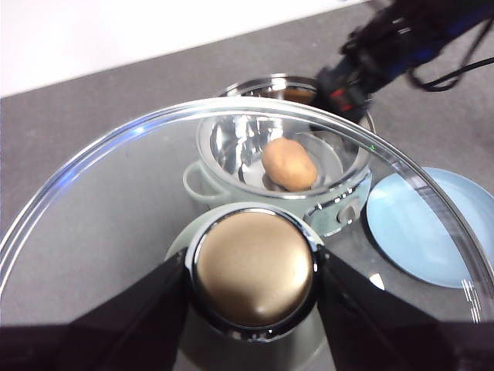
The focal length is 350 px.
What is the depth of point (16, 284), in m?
0.490
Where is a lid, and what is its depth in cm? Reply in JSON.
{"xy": [103, 222], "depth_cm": 54.5}
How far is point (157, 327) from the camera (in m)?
0.092
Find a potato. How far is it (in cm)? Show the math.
Pixel: (287, 162)
Edge pixels: (269, 177), (307, 153)
Size in pixels = sqrt((307 - 269)^2 + (177 - 153)^2) = 45 px
Physical size ≈ 6.1 cm
Distance = focal length * physical size / size in pixels = 350 * 6.1 / 45 = 47.4 cm
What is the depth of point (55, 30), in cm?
70.7
